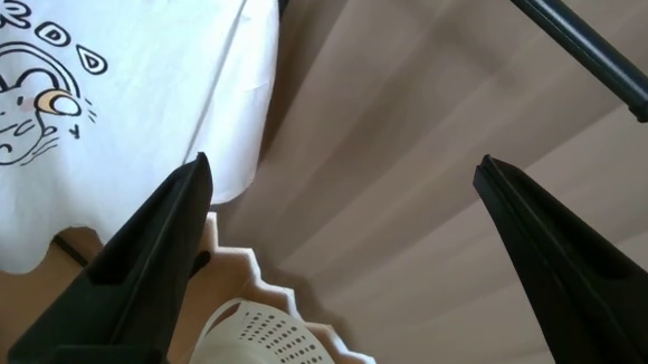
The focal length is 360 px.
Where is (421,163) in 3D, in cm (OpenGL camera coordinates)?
(17.9, 3.4, -67.0)

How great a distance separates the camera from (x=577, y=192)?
54.3 cm

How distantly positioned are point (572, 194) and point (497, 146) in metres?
0.130

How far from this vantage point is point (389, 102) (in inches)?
25.13

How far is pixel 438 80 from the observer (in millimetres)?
567

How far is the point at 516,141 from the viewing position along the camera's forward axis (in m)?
0.551

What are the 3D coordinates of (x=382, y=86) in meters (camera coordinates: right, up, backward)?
(0.100, 0.165, -0.628)

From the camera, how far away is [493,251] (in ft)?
2.249

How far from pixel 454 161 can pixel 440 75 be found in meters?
0.153

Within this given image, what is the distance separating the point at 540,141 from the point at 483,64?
142 mm

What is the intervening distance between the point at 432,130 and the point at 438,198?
0.143 m

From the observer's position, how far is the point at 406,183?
0.716m

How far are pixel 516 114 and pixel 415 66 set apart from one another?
0.549 ft

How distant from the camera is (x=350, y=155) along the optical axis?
0.767m

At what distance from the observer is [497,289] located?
73.2 centimetres

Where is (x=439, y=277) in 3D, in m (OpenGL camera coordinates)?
(0.257, -0.213, -0.809)

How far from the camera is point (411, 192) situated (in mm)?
721

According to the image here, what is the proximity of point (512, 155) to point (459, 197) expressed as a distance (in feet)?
0.417
